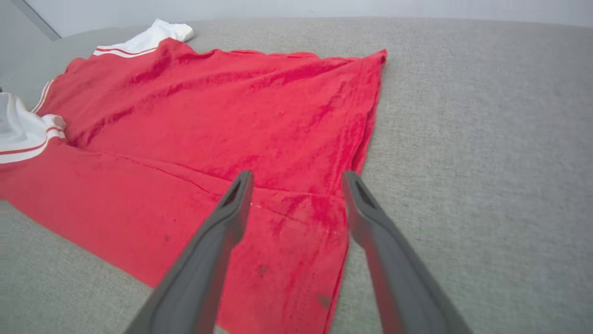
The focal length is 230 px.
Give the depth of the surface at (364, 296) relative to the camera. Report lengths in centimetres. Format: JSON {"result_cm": 12.7}
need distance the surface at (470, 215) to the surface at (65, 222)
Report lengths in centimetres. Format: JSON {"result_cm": 31.4}
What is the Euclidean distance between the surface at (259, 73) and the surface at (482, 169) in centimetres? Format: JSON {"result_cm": 21.5}
